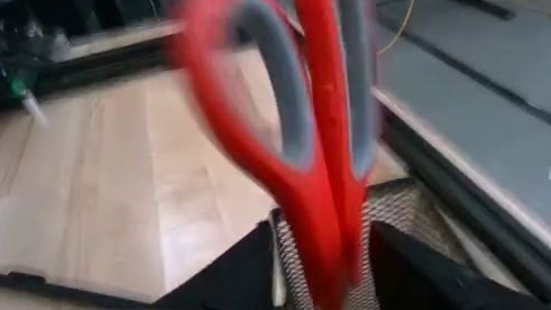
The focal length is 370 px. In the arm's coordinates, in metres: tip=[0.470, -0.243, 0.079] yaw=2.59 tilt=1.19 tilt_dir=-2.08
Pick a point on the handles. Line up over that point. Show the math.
Handles: pixel (327, 270)
Where the gripper would land: (328, 236)
Gap right in the image ~ 0.000 m
Gap up in the image ~ -0.017 m
Image right, in the arm's axes = (cos(yaw), sin(yaw)) = (cos(2.59), sin(2.59)) = (-0.852, 0.524)
Image up, in the arm's axes = (-sin(yaw), cos(yaw)) = (-0.524, -0.852)
Move = gap right * image right + gap up * image up = 0.000 * (-0.852, 0.524) + (-0.017) * (-0.524, -0.852) = (0.009, 0.014) m
Target = tip + move = (0.470, -0.243) + (0.009, 0.014) = (0.479, -0.229) m
Length of the move = sqrt(0.009**2 + 0.014**2) = 0.017 m
Already lined up (within 0.02 m)? 0.017 < 0.02, so yes
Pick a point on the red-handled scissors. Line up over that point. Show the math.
Red-handled scissors: pixel (309, 140)
Where the gripper would land: (328, 236)
Gap right in the image ~ -0.002 m
Gap up in the image ~ 0.001 m
Image right, in the arm's axes = (cos(yaw), sin(yaw)) = (cos(2.59), sin(2.59)) = (-0.852, 0.524)
Image up, in the arm's axes = (-sin(yaw), cos(yaw)) = (-0.524, -0.852)
Move = gap right * image right + gap up * image up = -0.002 * (-0.852, 0.524) + 0.001 * (-0.524, -0.852) = (0.001, -0.002) m
Target = tip + move = (0.470, -0.243) + (0.001, -0.002) = (0.471, -0.245) m
Length of the move = sqrt(0.001**2 + (-0.002)**2) = 0.002 m
Already lined up (within 0.02 m)? 0.002 < 0.02, so yes
